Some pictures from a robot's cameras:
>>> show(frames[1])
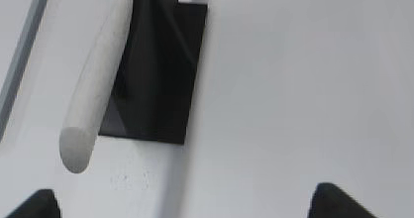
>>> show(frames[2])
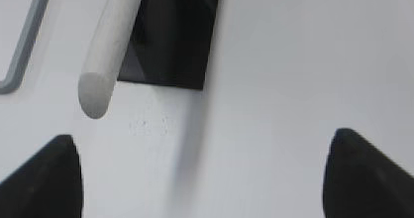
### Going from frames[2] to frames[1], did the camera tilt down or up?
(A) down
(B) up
B

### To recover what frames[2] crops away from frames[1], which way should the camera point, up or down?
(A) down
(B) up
B

